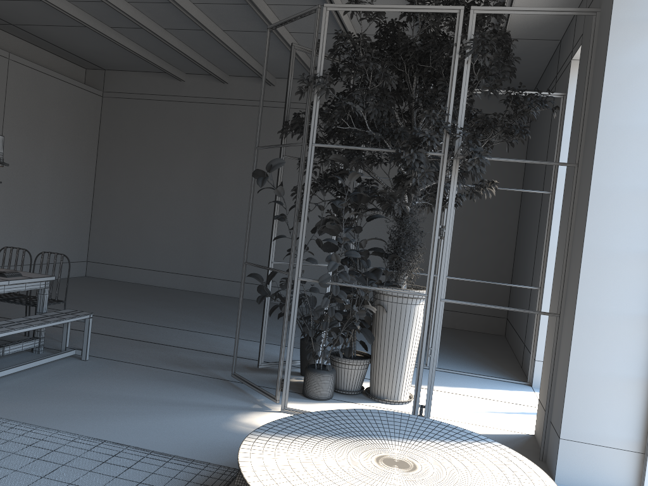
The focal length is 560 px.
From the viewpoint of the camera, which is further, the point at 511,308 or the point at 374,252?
the point at 374,252

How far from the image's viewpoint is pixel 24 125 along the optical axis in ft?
31.8

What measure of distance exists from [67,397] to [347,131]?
3.37m

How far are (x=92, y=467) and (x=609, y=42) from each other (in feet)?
14.1

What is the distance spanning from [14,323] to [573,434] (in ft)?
14.8

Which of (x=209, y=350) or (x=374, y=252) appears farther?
(x=209, y=350)

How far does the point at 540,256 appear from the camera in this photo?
698cm

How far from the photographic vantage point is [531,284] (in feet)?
24.5

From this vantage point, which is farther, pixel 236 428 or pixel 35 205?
pixel 35 205

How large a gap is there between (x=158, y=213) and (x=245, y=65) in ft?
11.4

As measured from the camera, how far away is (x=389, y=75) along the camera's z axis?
16.9ft

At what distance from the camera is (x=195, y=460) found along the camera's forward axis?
3.63 m

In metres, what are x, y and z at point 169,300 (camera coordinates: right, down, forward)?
(-2.69, 1.01, 9.80)

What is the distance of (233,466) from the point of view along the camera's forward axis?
360cm

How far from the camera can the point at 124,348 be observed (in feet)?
20.4

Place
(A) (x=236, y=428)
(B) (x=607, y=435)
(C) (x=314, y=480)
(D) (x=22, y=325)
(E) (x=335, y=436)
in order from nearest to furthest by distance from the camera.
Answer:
1. (C) (x=314, y=480)
2. (E) (x=335, y=436)
3. (B) (x=607, y=435)
4. (A) (x=236, y=428)
5. (D) (x=22, y=325)

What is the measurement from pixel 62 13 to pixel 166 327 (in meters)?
4.97

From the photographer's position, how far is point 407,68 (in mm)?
5109

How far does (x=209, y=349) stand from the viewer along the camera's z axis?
21.7 ft

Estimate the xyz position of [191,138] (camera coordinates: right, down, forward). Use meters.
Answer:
(-2.65, -2.08, 11.24)

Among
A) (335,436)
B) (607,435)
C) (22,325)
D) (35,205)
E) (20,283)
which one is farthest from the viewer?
(35,205)

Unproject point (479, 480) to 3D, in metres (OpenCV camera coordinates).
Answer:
(0.81, 1.23, 2.91)

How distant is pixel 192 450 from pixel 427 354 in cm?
374
